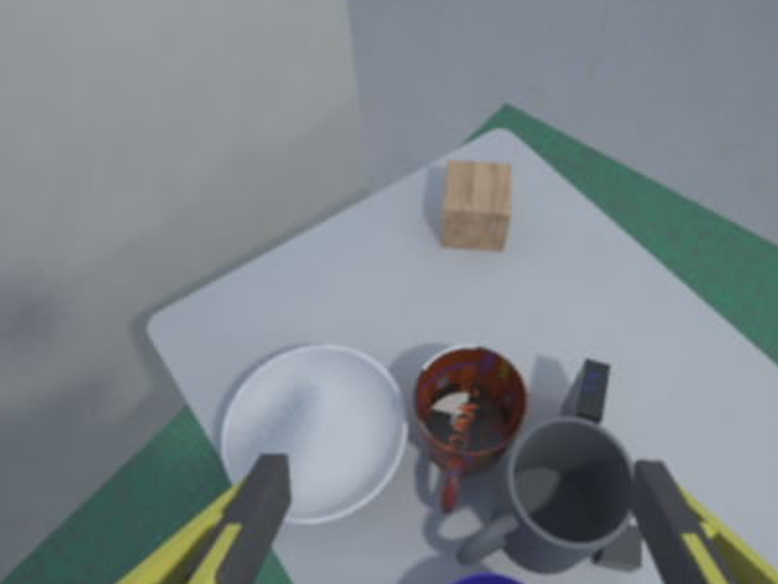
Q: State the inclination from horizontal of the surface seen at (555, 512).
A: 0°.
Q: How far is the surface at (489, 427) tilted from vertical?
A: 90°.
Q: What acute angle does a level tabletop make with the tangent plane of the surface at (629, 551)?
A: 1°.
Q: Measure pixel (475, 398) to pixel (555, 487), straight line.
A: 9 cm.
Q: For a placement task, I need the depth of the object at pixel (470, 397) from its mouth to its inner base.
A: 7 cm.
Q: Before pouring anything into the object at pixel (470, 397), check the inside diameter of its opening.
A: 7 cm.
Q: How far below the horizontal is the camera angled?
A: 58°.
